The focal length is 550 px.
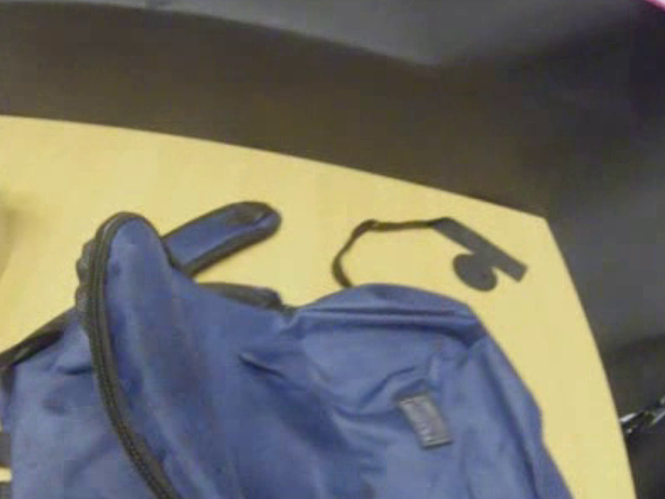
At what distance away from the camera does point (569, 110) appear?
1.846 feet

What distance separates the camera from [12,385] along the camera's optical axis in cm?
32.4

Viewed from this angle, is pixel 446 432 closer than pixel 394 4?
Yes

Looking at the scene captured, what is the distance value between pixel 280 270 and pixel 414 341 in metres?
0.155

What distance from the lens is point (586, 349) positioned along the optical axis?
55.5 centimetres

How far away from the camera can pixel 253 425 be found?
33.3 cm

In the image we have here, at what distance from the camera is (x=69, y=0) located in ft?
1.676

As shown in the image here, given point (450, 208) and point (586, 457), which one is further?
point (450, 208)

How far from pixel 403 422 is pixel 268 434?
98 millimetres

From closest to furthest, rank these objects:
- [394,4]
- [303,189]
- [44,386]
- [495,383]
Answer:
[44,386], [495,383], [394,4], [303,189]

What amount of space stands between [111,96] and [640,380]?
90.2cm

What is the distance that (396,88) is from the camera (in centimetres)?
57.3

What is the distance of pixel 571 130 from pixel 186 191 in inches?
17.06

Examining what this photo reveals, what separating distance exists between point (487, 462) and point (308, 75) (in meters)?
0.452

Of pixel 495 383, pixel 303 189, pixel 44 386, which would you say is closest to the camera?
pixel 44 386

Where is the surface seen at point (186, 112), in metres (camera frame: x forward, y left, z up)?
(0.625, 0.163, 0.189)

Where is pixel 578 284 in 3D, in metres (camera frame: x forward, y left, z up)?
(0.728, -0.345, -0.037)

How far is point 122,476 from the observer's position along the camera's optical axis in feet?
0.947

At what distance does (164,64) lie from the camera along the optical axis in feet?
1.879

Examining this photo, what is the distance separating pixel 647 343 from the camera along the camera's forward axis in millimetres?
746

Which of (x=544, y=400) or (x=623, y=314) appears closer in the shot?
(x=544, y=400)

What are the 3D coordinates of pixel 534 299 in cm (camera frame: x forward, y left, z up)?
(58.7, -22.5, -5.2)

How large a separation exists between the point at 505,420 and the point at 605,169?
39.5 centimetres
